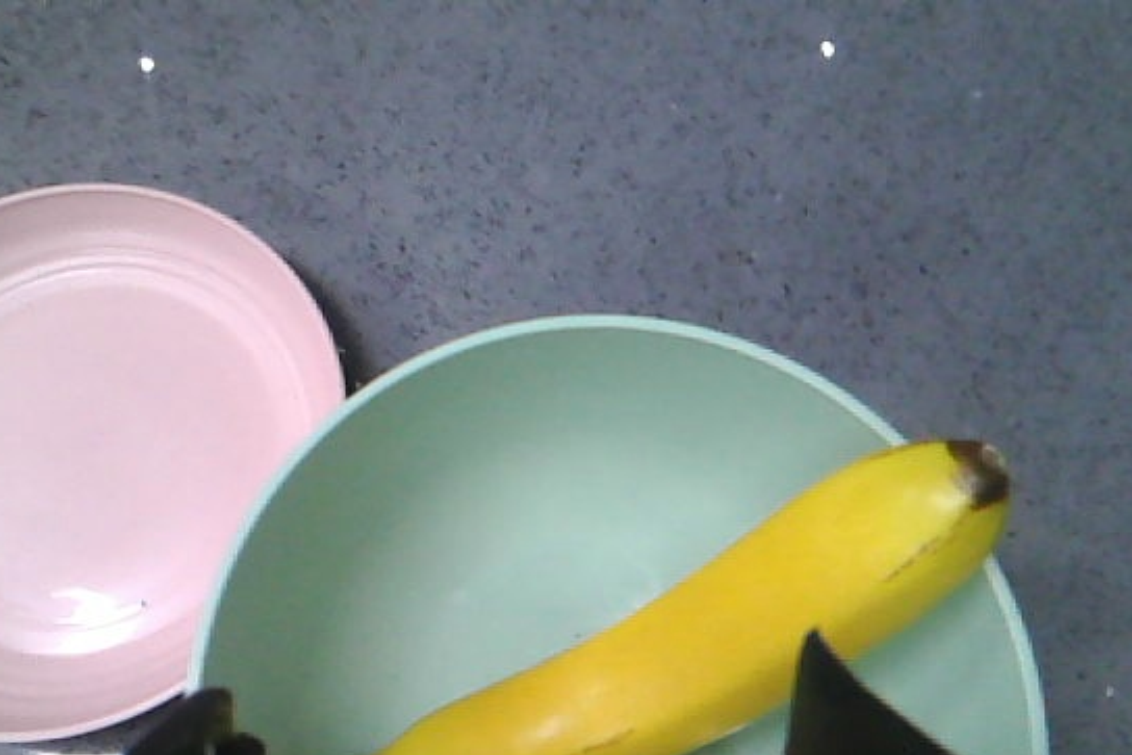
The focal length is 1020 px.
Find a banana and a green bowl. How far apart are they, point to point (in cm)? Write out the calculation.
Banana: at (714, 647), depth: about 26.1 cm
Green bowl: at (504, 502), depth: about 31.9 cm
Difference in the image plane: about 6.4 cm
Depth difference = 31.9 - 26.1 = 5.8 cm
Straight-line distance = sqrt(difference in the image plane^2 + depth difference^2) = sqrt(6.4^2 + 5.8^2) = 8.6 cm
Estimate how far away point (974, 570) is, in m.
0.233
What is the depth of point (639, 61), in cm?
41.5
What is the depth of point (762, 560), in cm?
25.6
